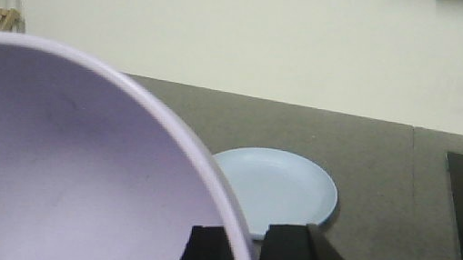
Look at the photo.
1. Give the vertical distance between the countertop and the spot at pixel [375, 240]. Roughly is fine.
Its height is 0 centimeters.
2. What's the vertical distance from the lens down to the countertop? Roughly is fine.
The camera is at 40 centimeters.
